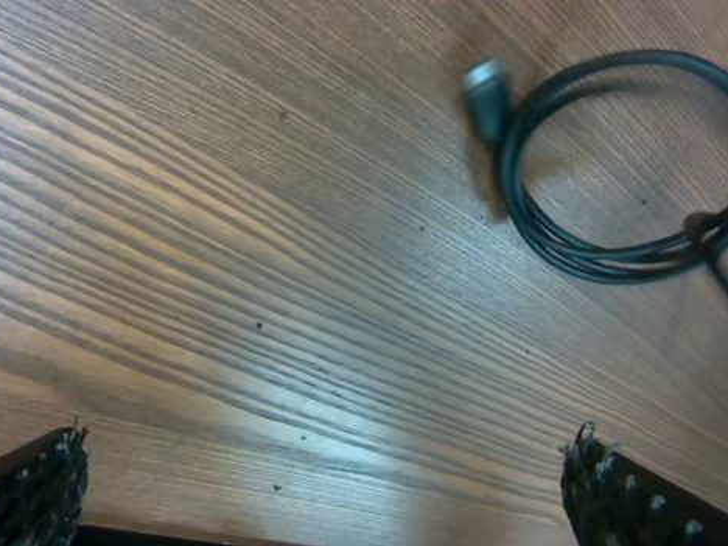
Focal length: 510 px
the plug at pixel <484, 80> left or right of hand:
right
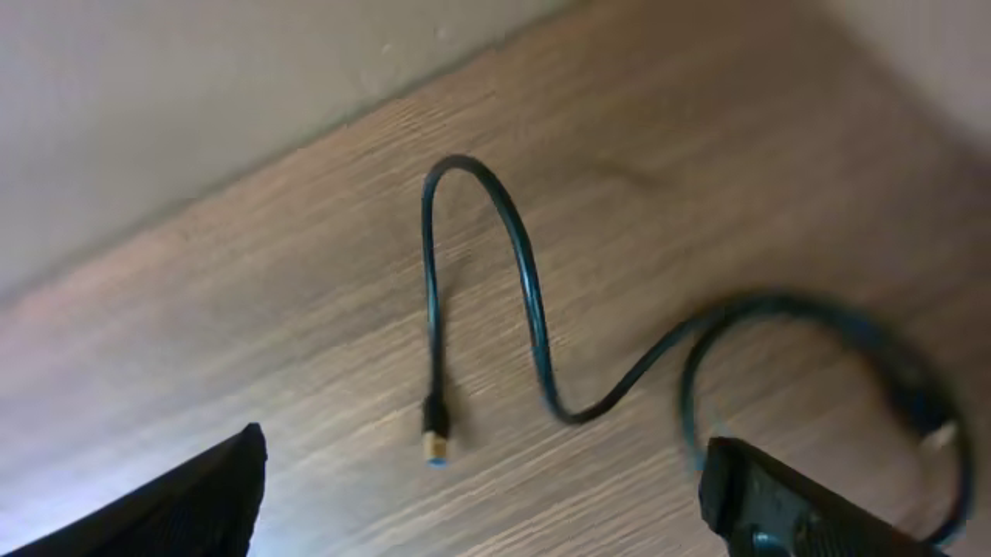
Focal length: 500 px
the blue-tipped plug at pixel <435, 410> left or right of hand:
left
